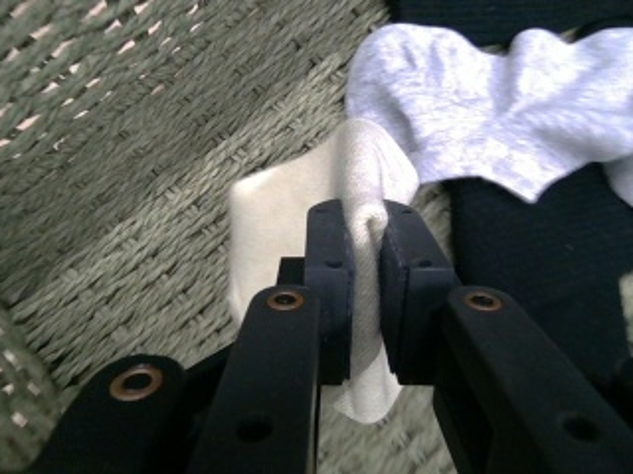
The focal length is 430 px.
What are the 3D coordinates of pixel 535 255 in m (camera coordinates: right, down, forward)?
(0.083, 0.007, 0.159)

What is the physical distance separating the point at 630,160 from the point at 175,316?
18.6cm

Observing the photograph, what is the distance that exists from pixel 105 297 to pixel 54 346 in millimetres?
26

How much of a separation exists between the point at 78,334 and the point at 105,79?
96 millimetres

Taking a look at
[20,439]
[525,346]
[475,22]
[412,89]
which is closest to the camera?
[525,346]

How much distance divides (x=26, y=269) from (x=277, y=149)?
0.350 feet

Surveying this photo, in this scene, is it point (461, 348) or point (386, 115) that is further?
point (386, 115)

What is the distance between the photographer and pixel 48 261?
0.547 feet

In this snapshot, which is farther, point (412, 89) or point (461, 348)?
point (412, 89)

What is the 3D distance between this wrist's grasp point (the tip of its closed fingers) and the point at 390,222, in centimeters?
1.0

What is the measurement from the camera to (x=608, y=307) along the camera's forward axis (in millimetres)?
163

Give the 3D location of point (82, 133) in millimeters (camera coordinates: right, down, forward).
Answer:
(-91, -41, 170)

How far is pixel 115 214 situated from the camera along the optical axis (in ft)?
0.556

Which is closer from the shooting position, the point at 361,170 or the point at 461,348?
the point at 461,348

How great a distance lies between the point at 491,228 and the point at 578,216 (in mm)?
36

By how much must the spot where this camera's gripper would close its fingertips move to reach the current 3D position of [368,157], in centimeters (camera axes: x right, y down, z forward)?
(0.3, -2.7, 2.4)

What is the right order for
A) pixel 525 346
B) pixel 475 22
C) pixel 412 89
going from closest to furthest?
pixel 525 346 < pixel 412 89 < pixel 475 22

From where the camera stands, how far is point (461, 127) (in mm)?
152

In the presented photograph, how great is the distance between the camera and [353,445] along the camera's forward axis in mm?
169

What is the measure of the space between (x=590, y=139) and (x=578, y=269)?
51 millimetres

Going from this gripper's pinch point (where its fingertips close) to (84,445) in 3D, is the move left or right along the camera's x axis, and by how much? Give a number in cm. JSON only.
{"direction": "left", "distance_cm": 4.1}

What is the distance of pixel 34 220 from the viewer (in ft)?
0.551

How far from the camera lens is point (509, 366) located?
0.195ft

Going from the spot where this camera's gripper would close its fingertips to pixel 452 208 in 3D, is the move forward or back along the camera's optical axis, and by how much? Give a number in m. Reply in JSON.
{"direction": "forward", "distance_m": 0.059}

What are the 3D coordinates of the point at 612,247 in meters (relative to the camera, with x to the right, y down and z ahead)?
(0.116, 0.004, 0.163)

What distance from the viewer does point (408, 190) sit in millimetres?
145

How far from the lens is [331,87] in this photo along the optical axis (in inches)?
7.01
